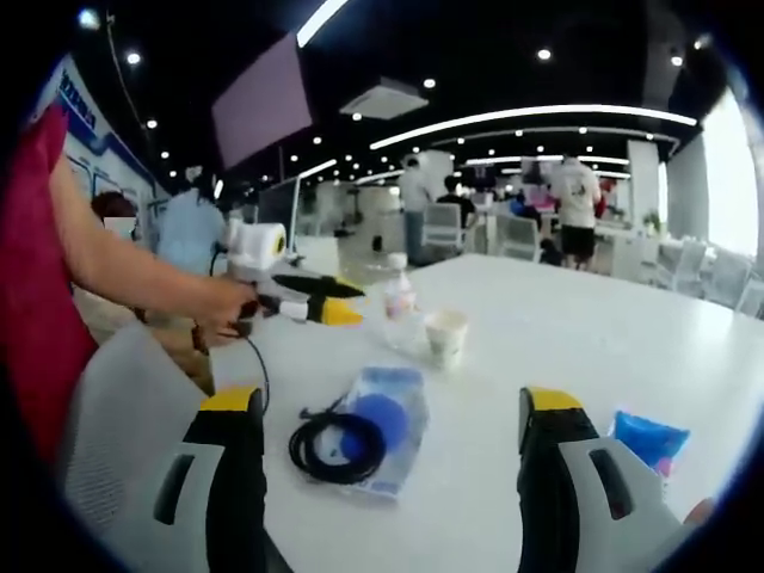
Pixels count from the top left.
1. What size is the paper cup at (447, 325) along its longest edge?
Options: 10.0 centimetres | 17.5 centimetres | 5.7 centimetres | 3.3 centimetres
10.0 centimetres
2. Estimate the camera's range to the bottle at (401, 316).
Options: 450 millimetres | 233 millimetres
450 millimetres
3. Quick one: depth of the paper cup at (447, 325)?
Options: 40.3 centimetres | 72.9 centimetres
40.3 centimetres
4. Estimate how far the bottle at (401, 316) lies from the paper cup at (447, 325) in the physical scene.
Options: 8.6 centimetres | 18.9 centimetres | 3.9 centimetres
8.6 centimetres
